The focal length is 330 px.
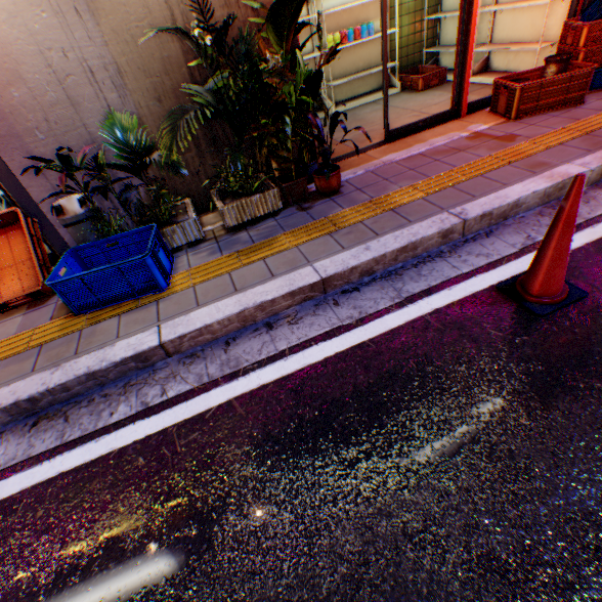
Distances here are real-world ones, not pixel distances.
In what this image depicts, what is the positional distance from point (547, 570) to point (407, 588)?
56 centimetres

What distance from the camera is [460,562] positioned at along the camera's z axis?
1379mm

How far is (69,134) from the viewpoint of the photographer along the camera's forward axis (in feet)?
10.9

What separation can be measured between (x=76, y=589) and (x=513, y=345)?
2.79 meters

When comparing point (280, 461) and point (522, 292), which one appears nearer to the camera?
point (280, 461)

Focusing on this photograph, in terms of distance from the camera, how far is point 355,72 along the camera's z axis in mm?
6757

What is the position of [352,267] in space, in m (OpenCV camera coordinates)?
(0.43, -0.27, 2.77)

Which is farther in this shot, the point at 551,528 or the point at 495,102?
the point at 495,102

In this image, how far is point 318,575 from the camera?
1430mm

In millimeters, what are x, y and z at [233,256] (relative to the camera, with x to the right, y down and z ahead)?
(-674, -439, 3269)

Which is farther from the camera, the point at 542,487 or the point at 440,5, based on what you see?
the point at 440,5

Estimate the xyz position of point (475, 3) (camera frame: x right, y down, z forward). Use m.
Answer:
(2.11, -3.60, 4.13)

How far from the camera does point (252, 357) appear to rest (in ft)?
8.12

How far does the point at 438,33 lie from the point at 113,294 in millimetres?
8170

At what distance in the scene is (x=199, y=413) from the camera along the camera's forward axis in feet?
7.23

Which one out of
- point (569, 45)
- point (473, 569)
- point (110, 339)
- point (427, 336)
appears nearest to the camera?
point (473, 569)

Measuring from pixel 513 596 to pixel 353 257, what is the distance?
7.31 ft

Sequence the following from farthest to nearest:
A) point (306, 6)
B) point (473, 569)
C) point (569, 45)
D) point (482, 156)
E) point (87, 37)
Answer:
point (306, 6), point (569, 45), point (482, 156), point (87, 37), point (473, 569)

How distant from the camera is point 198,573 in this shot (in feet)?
4.98

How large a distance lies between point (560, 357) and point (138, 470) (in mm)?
2662

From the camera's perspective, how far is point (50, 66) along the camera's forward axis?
301cm

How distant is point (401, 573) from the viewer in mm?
1385

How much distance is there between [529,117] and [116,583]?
614 cm
